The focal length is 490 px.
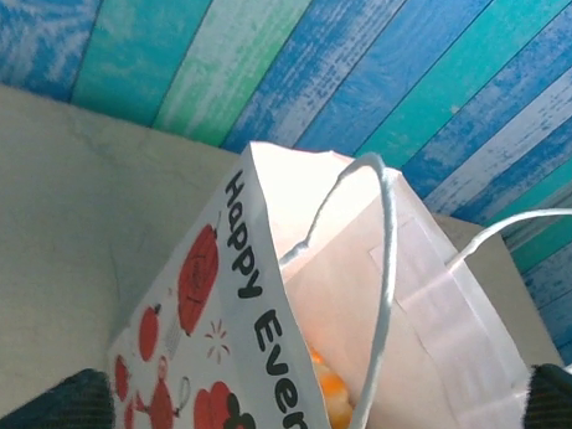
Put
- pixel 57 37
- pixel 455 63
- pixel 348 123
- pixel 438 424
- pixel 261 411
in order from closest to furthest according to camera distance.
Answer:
pixel 261 411, pixel 438 424, pixel 57 37, pixel 455 63, pixel 348 123

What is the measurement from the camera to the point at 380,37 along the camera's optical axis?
0.574 m

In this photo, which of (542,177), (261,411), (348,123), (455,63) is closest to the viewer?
(261,411)

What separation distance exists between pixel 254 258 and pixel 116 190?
0.339 m

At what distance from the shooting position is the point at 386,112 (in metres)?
0.668

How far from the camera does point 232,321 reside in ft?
0.757

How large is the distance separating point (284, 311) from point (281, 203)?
10.1cm

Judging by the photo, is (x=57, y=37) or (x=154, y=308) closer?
(x=154, y=308)

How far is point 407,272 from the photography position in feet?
1.016

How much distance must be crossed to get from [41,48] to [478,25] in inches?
19.47

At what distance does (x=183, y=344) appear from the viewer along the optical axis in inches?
10.85

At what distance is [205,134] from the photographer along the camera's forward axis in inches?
25.34

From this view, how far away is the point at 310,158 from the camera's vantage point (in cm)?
26.7

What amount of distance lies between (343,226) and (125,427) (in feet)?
0.701

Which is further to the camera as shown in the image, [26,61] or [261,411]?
[26,61]

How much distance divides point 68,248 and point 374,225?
286mm

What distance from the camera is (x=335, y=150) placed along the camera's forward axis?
71.1 centimetres

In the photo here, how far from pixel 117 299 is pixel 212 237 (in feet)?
0.741

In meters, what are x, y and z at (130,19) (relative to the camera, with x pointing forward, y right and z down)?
(0.508, -0.158, -0.200)

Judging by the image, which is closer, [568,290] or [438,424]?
[438,424]

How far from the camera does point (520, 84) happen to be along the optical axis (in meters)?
0.669

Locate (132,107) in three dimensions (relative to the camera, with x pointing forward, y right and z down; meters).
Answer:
(0.589, -0.182, -0.127)

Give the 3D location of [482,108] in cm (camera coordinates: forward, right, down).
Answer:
(69.2, 28.6, -15.5)
